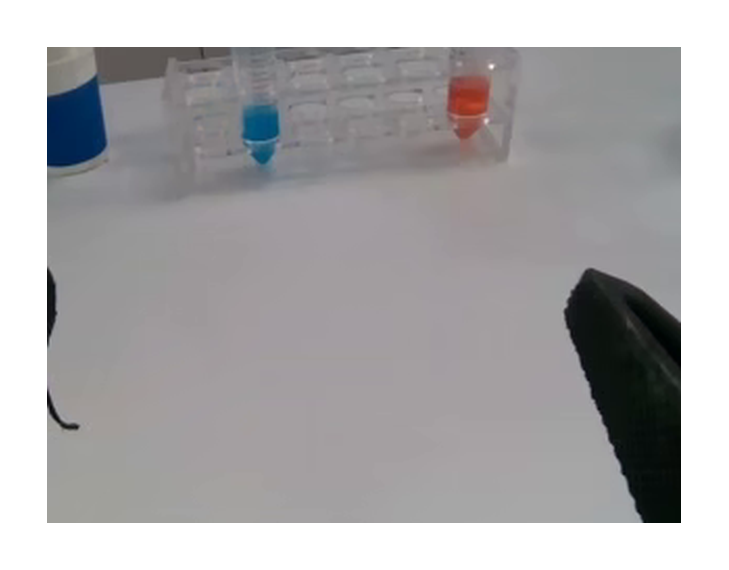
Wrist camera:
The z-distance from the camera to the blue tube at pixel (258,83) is 45.1cm.
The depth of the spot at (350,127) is 47.8cm.
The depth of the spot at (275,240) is 43.2cm.
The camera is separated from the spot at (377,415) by 32.1cm.
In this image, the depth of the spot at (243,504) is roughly 28.2cm.
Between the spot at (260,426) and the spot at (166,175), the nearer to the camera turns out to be the spot at (260,426).
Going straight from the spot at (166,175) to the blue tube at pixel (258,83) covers 10.6cm.
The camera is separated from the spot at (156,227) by 44.6cm.
